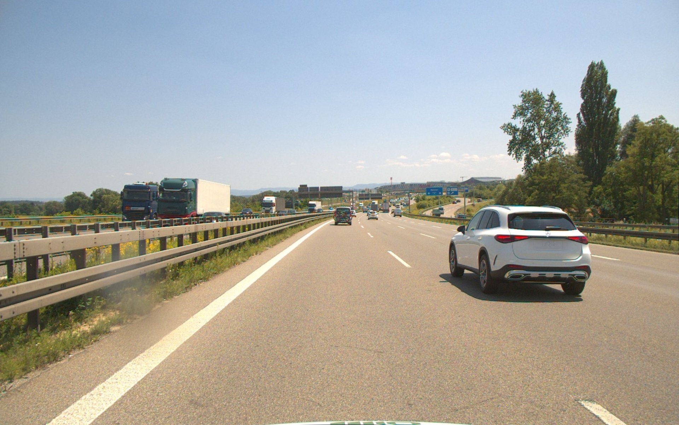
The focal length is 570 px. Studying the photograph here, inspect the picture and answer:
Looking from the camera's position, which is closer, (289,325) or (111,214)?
(289,325)

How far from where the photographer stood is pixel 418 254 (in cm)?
2029

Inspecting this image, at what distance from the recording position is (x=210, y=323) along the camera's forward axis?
7.74 meters

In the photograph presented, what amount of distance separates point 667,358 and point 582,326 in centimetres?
173

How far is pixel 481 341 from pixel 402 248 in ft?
54.8

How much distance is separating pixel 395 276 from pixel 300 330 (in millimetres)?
6538

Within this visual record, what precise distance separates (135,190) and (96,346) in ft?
153

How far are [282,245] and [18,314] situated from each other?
19.0 metres

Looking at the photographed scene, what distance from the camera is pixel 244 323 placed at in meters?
7.69

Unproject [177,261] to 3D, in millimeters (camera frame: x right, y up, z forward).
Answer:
(-3365, -1004, 11480)

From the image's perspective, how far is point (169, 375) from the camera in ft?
17.3

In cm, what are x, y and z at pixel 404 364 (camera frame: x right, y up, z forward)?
(60, -148, 573)

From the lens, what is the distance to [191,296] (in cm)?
1002

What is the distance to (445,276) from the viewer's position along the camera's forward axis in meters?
13.6

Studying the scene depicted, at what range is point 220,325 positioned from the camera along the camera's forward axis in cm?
759

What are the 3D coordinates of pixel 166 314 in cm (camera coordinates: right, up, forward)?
(-261, -146, 833)

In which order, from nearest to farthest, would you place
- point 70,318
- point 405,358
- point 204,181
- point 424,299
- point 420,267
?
point 405,358 < point 70,318 < point 424,299 < point 420,267 < point 204,181

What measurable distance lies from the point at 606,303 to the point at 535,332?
3.05 meters

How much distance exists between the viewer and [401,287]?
1161 centimetres

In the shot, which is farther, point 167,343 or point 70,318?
point 70,318

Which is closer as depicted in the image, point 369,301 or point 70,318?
point 70,318

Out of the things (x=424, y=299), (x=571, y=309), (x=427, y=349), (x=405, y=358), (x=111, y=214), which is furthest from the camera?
(x=111, y=214)

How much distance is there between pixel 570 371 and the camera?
18.1ft
